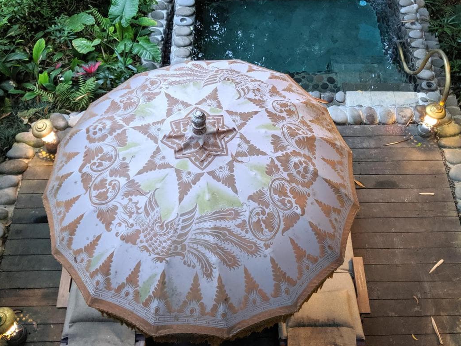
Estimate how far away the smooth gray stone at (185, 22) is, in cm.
595.3
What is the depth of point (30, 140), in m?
4.633
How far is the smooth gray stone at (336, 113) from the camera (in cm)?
493.8
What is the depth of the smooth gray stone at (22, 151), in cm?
455.1
